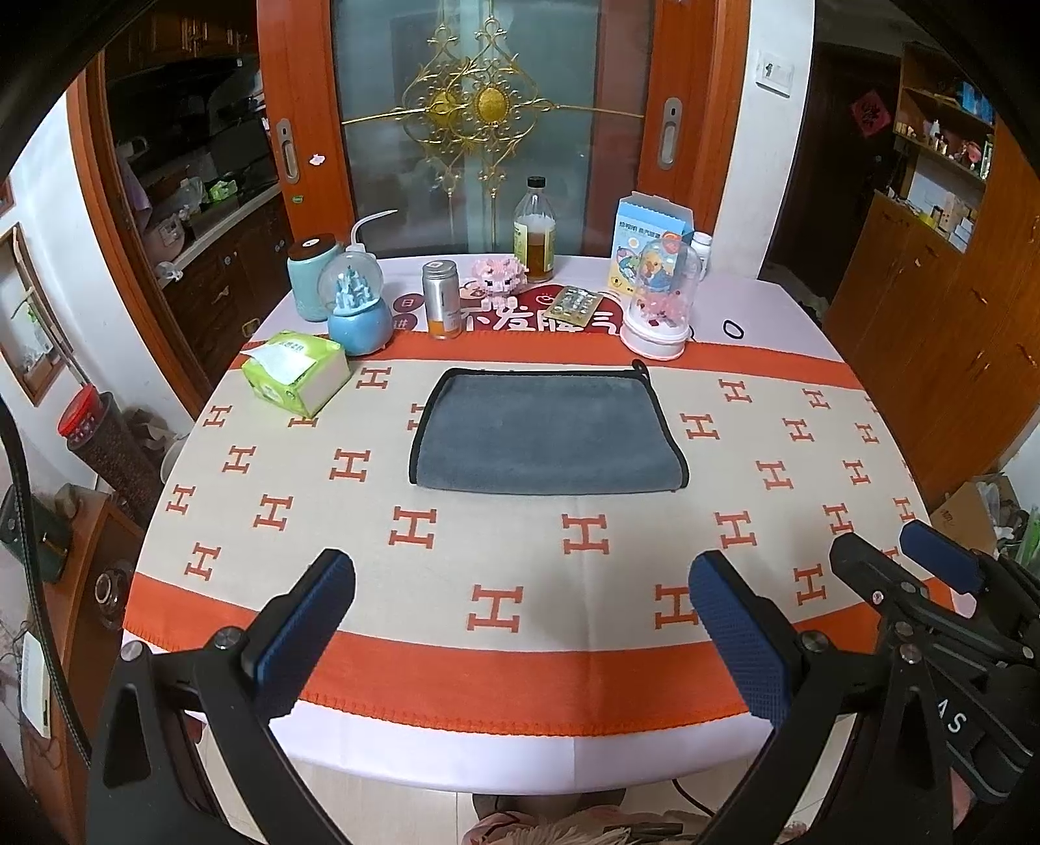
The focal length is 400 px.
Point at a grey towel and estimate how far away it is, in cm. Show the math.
Position in the image: (546, 433)
Edges: (414, 435), (667, 426)
Size in pixels = √((667 - 414)² + (435 - 426)²) = 253 px
Actual size ≈ 29.7 cm
Distance = focal length × actual size / size in pixels = 400 × 29.7 / 253 = 47.0 cm
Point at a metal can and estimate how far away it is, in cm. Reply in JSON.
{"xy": [442, 299], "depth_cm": 53.7}
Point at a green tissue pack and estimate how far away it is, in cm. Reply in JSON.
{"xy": [296, 371], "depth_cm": 44.7}
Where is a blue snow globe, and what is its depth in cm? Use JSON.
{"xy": [358, 312], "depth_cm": 51.4}
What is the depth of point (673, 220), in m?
0.536
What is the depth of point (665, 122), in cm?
56.1
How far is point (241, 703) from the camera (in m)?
0.049
